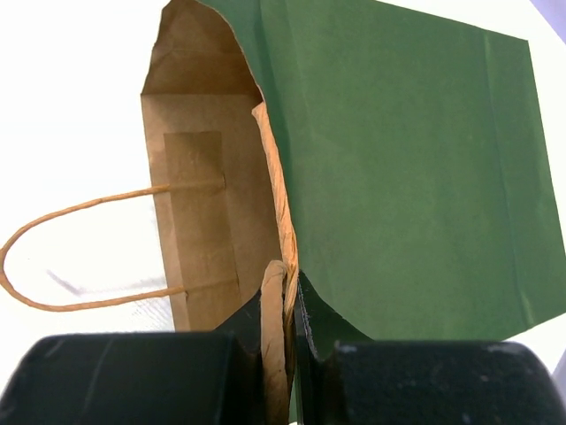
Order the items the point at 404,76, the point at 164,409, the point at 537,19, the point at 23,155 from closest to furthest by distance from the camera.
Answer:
the point at 164,409
the point at 404,76
the point at 23,155
the point at 537,19

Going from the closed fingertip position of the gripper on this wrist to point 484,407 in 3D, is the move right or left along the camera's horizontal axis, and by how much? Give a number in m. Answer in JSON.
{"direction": "right", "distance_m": 0.018}

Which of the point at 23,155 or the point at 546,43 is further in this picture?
the point at 546,43

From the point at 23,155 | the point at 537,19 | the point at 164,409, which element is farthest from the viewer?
the point at 537,19

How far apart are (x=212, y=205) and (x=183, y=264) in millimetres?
47

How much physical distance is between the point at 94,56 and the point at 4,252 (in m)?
0.166

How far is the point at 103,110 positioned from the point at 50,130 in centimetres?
4.2

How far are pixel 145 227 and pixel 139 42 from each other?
153mm

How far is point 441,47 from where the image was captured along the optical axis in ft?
0.775

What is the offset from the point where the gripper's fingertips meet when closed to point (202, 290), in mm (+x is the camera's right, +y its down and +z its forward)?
(-61, 34, 97)

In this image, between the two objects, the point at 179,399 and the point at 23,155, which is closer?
the point at 179,399

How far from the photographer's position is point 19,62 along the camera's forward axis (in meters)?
0.261

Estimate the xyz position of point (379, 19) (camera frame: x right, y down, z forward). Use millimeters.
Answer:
(54, -119, 208)

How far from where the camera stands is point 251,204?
0.243 metres

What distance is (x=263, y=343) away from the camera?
75 millimetres

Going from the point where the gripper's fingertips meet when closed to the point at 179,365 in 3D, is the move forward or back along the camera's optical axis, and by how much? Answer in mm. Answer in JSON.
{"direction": "back", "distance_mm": 118}

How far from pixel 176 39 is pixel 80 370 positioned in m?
0.174

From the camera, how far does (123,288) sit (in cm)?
27.4

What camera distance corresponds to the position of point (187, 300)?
0.248m

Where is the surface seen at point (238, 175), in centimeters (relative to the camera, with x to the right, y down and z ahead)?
(-3.6, -2.9, 24.2)

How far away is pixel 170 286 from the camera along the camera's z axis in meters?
0.272

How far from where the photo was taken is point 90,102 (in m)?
0.273

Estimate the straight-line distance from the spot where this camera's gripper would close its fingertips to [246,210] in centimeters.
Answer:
10.1

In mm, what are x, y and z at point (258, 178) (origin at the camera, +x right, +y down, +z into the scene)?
(-22, -27, 240)

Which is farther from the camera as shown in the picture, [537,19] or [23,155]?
[537,19]

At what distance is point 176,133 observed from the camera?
0.239m

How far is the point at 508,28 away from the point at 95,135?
18.07 inches
